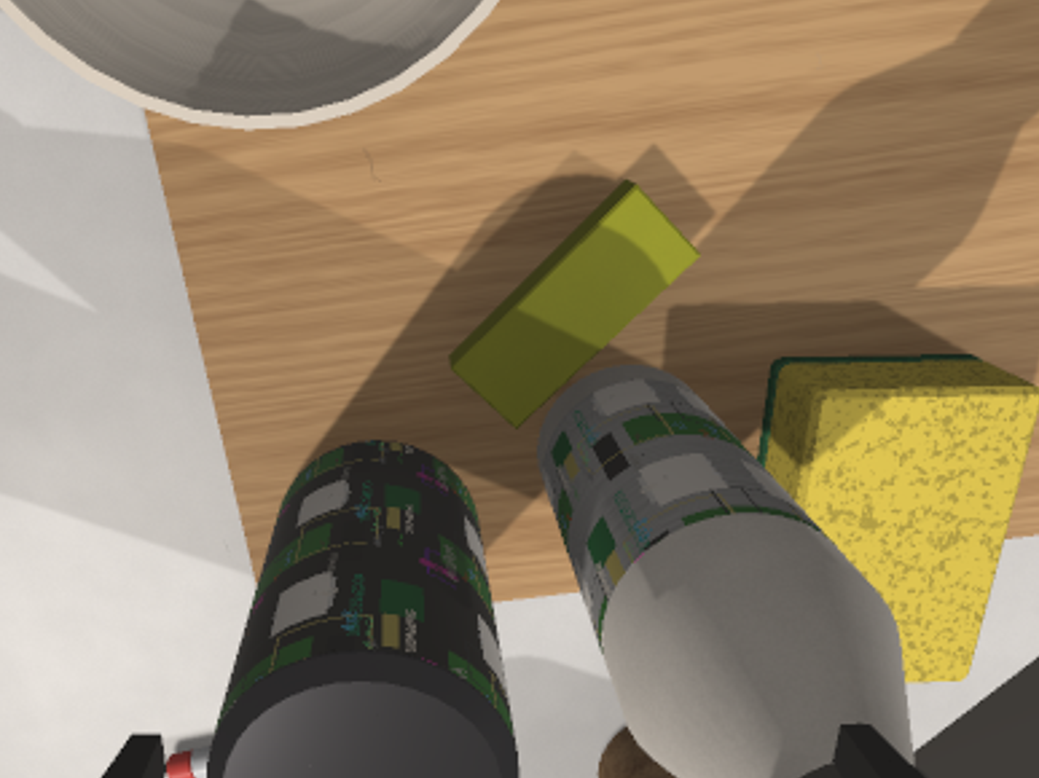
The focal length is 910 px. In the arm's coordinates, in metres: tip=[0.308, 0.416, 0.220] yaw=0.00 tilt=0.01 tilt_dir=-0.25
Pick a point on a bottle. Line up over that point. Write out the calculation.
Bottle: pixel (736, 647)
Where the gripper would land: (444, 349)
Offset right in the picture ~ 0.045 m
Offset up in the picture ~ -0.016 m
Picture right, in the arm's axes = (cos(yaw), sin(yaw)) = (cos(0.00), sin(0.00)) = (1.000, 0.000)
Picture up, in the arm's axes = (-sin(yaw), cos(yaw)) = (0.000, 1.000)
Move = offset right * picture right + offset up * picture up = 0.045 * (1.000, 0.000) + (-0.016) * (0.000, 1.000) = (0.045, -0.016) m
Goal = tip + move = (0.308, 0.416) + (0.045, -0.016) = (0.353, 0.400) m
Length of the move = sqrt(0.045**2 + (-0.016)**2) = 0.048 m
Already lined up (within 0.02 m)? 0.048 >= 0.02, so no
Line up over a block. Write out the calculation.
Block: pixel (573, 304)
Where the gripper would land: (444, 349)
Offset right in the picture ~ 0.036 m
Offset up in the picture ~ 0.017 m
Picture right, in the arm's axes = (cos(yaw), sin(yaw)) = (cos(0.00), sin(0.00)) = (1.000, 0.000)
Picture up, in the arm's axes = (-sin(yaw), cos(yaw)) = (0.000, 1.000)
Move = offset right * picture right + offset up * picture up = 0.036 * (1.000, 0.000) + 0.017 * (0.000, 1.000) = (0.036, 0.017) m
Goal = tip + move = (0.308, 0.416) + (0.036, 0.017) = (0.344, 0.433) m
Length of the move = sqrt(0.036**2 + 0.017**2) = 0.040 m
Already lined up (within 0.02 m)? 0.040 >= 0.02, so no
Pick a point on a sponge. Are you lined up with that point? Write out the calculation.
Sponge: pixel (906, 481)
Where the gripper would land: (444, 349)
Offset right in the picture ~ 0.131 m
Offset up in the picture ~ -0.031 m
Picture right, in the arm's axes = (cos(yaw), sin(yaw)) = (cos(0.00), sin(0.00)) = (1.000, 0.000)
Picture up, in the arm's axes = (-sin(yaw), cos(yaw)) = (0.000, 1.000)
Move = offset right * picture right + offset up * picture up = 0.131 * (1.000, 0.000) + (-0.031) * (0.000, 1.000) = (0.131, -0.031) m
Goal = tip + move = (0.308, 0.416) + (0.131, -0.031) = (0.439, 0.385) m
Length of the move = sqrt(0.131**2 + (-0.031)**2) = 0.135 m
Lined up (within 0.02 m)? 0.135 >= 0.02, so no
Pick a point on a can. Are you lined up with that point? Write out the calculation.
Can: pixel (369, 685)
Where the gripper would land: (444, 349)
Offset right in the picture ~ -0.020 m
Offset up in the picture ~ -0.033 m
Picture right, in the arm's axes = (cos(yaw), sin(yaw)) = (cos(0.00), sin(0.00)) = (1.000, 0.000)
Picture up, in the arm's axes = (-sin(yaw), cos(yaw)) = (0.000, 1.000)
Move = offset right * picture right + offset up * picture up = -0.020 * (1.000, 0.000) + (-0.033) * (0.000, 1.000) = (-0.020, -0.033) m
Goal = tip + move = (0.308, 0.416) + (-0.020, -0.033) = (0.288, 0.383) m
Length of the move = sqrt((-0.020)**2 + (-0.033)**2) = 0.039 m
Lined up (within 0.02 m)? 0.039 >= 0.02, so no
